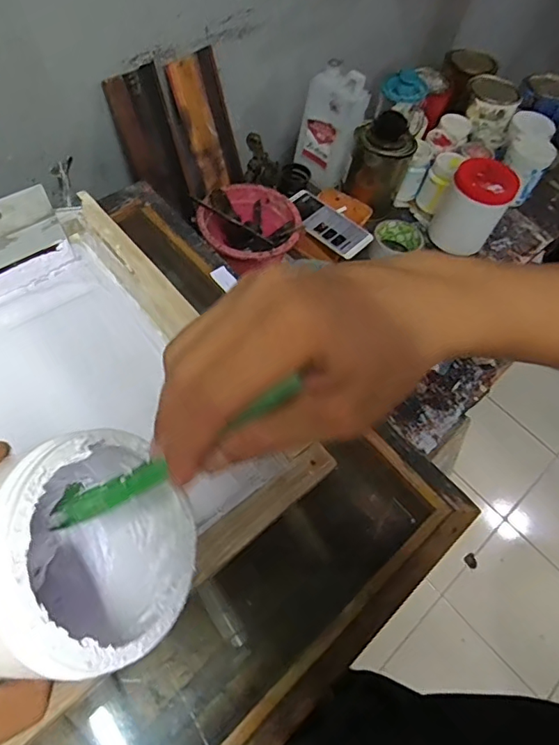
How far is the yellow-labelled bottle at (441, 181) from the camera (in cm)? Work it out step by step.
Edges: (455, 152), (421, 212)
Physical size: about 13.0 cm
Size in the image = sqrt((455 - 421)^2 + (212 - 152)^2) = 69 px
Focal length: about 510 px
Distance = focal length * physical size / size in the image = 510 * 13.0 / 69 = 96.1 cm
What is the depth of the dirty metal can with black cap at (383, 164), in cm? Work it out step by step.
Edges: (398, 112), (360, 201)
Physical size: about 17.8 cm
Size in the image = sqrt((398 - 360)^2 + (201 - 112)^2) = 97 px
Distance = focal length * physical size / size in the image = 510 * 17.8 / 97 = 93.6 cm
